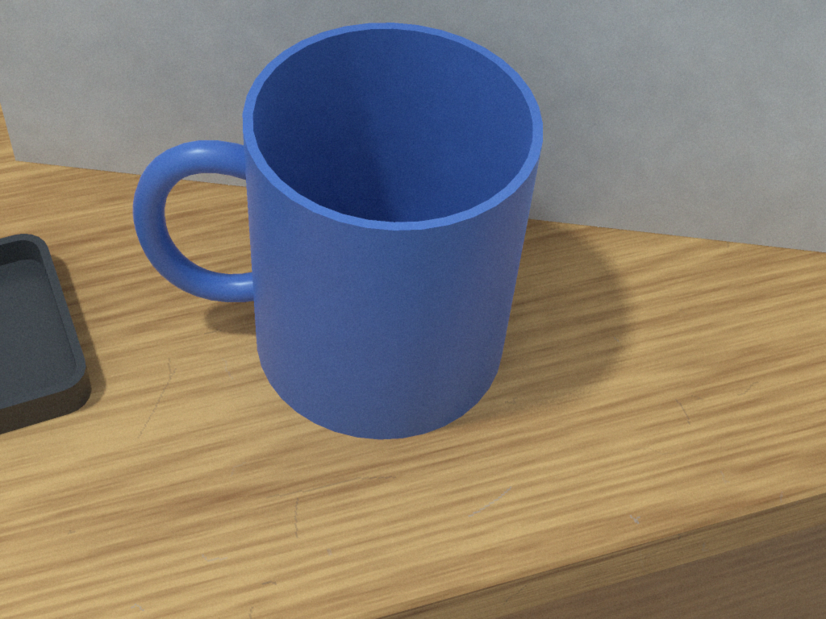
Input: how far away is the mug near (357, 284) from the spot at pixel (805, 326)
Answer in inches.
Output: 7.5 inches
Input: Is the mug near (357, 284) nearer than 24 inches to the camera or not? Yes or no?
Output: Yes
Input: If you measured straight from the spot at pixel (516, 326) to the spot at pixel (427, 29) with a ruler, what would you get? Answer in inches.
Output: 4.6 inches
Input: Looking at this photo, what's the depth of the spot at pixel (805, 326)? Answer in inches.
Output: 18.2 inches
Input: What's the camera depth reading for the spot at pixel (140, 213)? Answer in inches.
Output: 15.4 inches
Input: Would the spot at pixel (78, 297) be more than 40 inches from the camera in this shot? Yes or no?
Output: No
